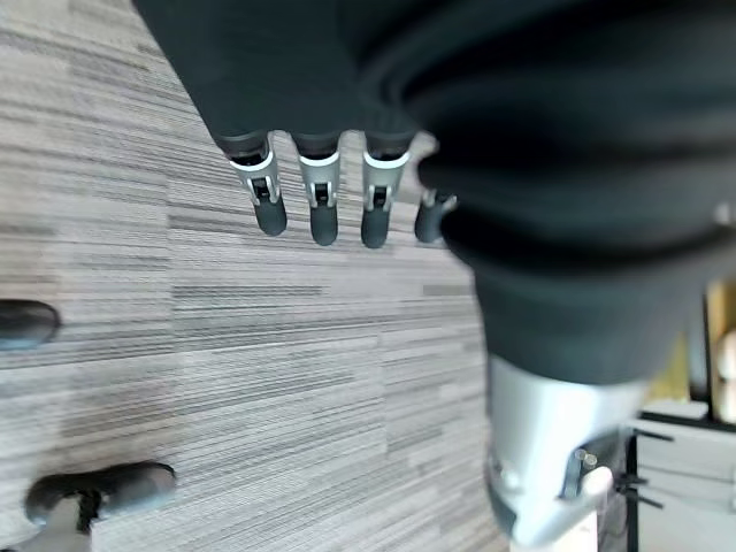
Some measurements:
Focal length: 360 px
Operator: How much distance separates the camera from the surface at x=575, y=285? No need to be exact. Reply in plain English.
Robot: The range from the camera to the surface at x=575, y=285 is 65 millimetres.
Operator: Ranking the surface at x=654, y=123 and the surface at x=198, y=245 by distance from the camera, which comes out farther? Reply in plain English.
Robot: Between the surface at x=654, y=123 and the surface at x=198, y=245, the one lying at greater depth is the surface at x=198, y=245.
Operator: How far off is the surface at x=575, y=285 from the surface at x=198, y=245? No need to be exact. Reply in plain English.
Robot: The estimated distance from the surface at x=575, y=285 to the surface at x=198, y=245 is 652 millimetres.
